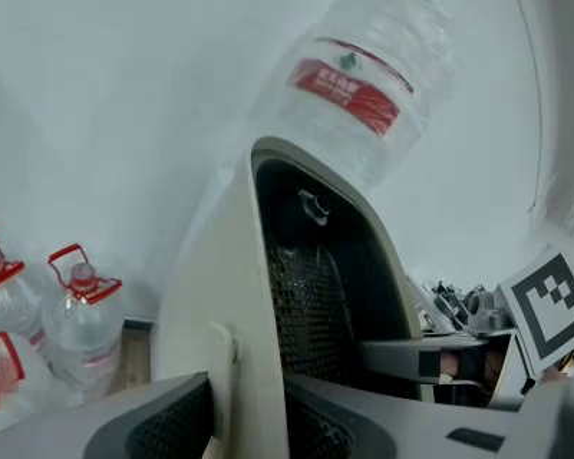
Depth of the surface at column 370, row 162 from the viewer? 37.8 centimetres
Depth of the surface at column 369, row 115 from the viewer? 32.3 centimetres
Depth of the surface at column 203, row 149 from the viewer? 46.2 centimetres
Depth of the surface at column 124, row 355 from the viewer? 62.9 centimetres
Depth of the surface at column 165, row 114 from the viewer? 38.5 centimetres
